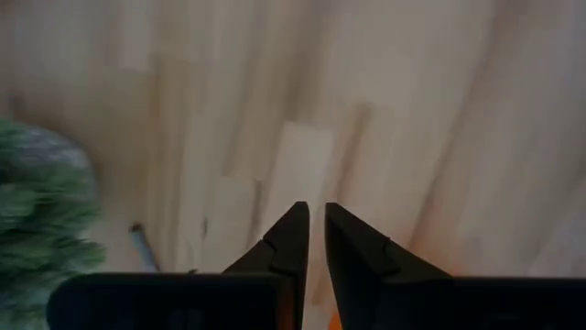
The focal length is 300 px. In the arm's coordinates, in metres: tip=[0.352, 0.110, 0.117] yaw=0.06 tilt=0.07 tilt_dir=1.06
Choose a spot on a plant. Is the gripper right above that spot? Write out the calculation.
Plant: pixel (37, 215)
Going straight down, the gripper lands at: (302, 145)
Offset right in the image ≈ -0.134 m
Offset up in the image ≈ -0.013 m
Image right, in the arm's axes = (cos(yaw), sin(yaw)) = (cos(0.06), sin(0.06)) = (0.998, 0.060)
Image up, in the arm's axes = (-sin(yaw), cos(yaw)) = (-0.060, 0.998)
Move = offset right * image right + offset up * image up = -0.134 * (0.998, 0.060) + (-0.013) * (-0.060, 0.998) = (-0.133, -0.021) m
Goal = tip + move = (0.352, 0.110) + (-0.133, -0.021) = (0.219, 0.089) m
Distance to move = sqrt((-0.133)^2 + (-0.021)^2) = 0.135 m
Lined up (within 0.02 m)? 0.135 >= 0.02, so no
